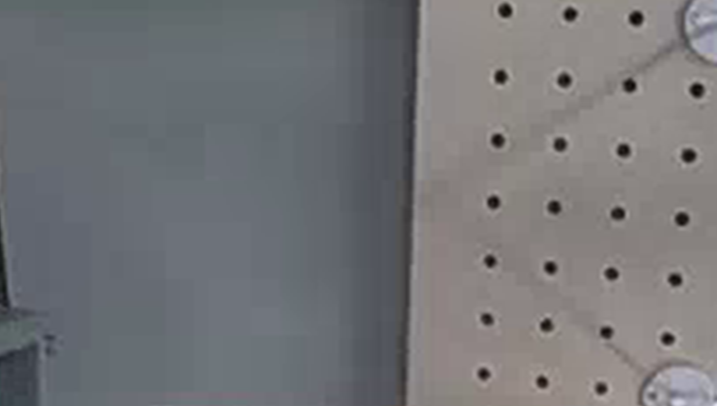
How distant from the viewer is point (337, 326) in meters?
0.43

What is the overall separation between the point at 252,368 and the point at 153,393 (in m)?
0.07

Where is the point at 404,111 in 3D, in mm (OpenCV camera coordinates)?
(25, -47, 393)

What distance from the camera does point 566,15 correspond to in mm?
328

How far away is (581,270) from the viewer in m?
0.35

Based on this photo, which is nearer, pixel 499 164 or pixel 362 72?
pixel 499 164

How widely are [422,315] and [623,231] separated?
10.7 centimetres

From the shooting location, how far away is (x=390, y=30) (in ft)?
1.27

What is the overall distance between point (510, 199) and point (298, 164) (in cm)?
12.3

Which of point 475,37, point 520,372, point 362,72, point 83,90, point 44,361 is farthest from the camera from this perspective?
point 83,90

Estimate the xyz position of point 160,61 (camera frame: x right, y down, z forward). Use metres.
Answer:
(-0.101, -0.075, 0.433)

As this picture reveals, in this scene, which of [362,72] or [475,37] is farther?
[362,72]

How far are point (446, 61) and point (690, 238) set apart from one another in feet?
0.45

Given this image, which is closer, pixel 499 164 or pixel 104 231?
pixel 499 164

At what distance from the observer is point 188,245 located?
0.45 m

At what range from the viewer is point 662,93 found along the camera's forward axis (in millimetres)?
318

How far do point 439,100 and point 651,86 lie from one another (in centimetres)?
9.6

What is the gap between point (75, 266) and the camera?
48.0cm

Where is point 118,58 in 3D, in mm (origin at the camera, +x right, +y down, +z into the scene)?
(-124, -77, 441)

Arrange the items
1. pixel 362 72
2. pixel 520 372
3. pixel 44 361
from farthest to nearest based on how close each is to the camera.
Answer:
1. pixel 362 72
2. pixel 520 372
3. pixel 44 361

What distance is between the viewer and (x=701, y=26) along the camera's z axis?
0.987 feet

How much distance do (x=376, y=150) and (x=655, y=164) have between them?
0.474 feet

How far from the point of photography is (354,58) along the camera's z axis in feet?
1.30
